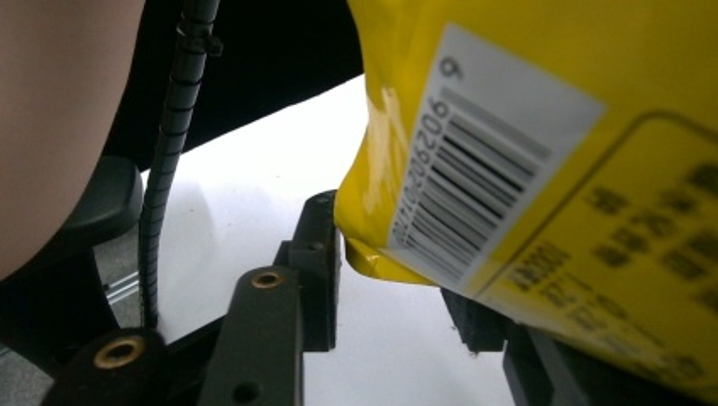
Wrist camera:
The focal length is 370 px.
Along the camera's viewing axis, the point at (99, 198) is 23.4 cm out.
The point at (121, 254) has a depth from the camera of 126.9 cm.
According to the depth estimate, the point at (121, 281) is 118.1 cm from the camera.
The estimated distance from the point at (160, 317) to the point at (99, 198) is 8.7 cm.
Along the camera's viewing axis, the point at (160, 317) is 24.5 cm out.
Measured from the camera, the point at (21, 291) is 23.9 cm away.
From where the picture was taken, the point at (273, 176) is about 32.6 cm away.
